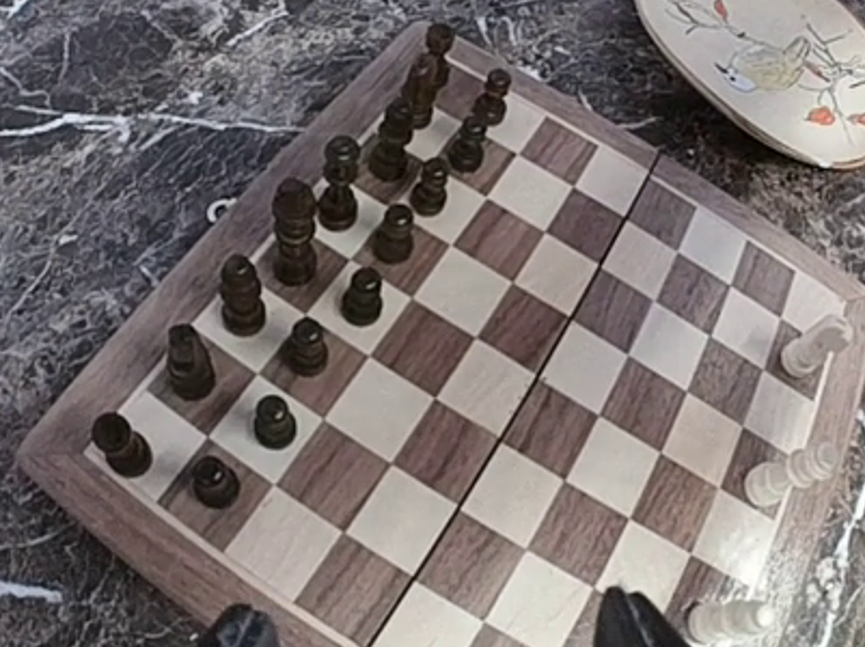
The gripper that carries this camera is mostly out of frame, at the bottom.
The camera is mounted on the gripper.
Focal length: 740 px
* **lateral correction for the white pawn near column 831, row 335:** Right
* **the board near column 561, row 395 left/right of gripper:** Right
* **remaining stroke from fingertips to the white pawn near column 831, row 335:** 17.6 centimeters
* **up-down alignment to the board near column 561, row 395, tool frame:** 8.2 centimeters down
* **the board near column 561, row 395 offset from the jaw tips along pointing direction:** 17.1 centimeters
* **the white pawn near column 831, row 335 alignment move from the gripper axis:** 16.8 centimeters to the right and 6.1 centimeters down
